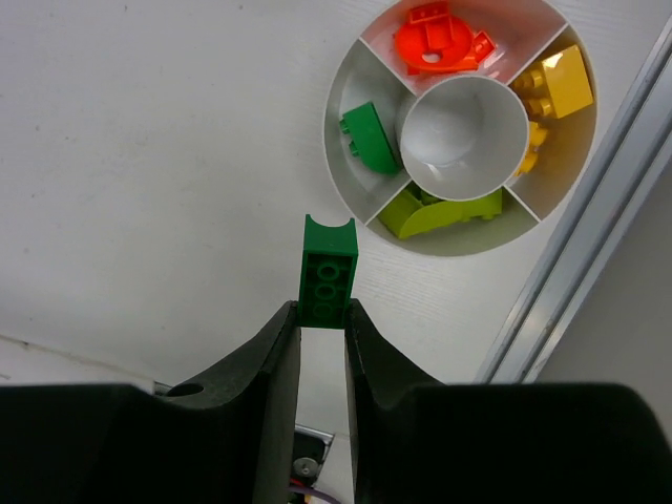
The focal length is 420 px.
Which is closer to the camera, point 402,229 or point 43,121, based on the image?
point 402,229

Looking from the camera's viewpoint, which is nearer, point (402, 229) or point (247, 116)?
point (402, 229)

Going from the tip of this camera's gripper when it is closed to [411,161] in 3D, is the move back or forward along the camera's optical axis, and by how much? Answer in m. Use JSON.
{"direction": "forward", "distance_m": 0.066}

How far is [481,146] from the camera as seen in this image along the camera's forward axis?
26.2 cm

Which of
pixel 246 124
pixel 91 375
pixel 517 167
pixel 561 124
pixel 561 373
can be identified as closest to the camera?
pixel 517 167

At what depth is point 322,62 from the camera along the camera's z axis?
0.305 meters

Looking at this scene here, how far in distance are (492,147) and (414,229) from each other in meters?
0.066

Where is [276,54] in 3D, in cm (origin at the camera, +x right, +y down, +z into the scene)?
(-4.6, -14.9, 30.5)

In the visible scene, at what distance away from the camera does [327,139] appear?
9.48 inches

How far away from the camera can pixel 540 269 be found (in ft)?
1.177

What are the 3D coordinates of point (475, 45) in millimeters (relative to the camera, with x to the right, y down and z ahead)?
(85, -131, 257)

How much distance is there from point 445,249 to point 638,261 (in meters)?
0.201

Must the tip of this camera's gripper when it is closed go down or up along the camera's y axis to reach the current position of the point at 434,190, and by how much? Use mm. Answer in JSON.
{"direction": "up", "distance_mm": 53}

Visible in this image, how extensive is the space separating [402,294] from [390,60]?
19.7cm

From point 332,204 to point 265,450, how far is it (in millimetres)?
291

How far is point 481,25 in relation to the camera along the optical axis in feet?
0.852

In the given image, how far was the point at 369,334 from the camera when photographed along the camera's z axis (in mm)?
108

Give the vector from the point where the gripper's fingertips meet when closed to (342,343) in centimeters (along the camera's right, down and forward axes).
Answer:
(1.0, 6.7, 25.5)

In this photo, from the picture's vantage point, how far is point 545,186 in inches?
9.81

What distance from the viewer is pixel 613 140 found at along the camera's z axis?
321mm

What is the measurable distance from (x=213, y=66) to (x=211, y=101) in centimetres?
2.5

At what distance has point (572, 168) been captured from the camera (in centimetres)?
23.3

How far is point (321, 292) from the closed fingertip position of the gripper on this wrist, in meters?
0.019

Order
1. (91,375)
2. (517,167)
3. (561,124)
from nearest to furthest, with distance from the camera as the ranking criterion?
(517,167), (561,124), (91,375)

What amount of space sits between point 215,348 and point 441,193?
299 mm

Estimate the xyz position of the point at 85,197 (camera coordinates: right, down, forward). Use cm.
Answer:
(-22.6, -5.1, 36.8)

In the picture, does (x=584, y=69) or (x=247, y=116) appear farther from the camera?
(x=247, y=116)
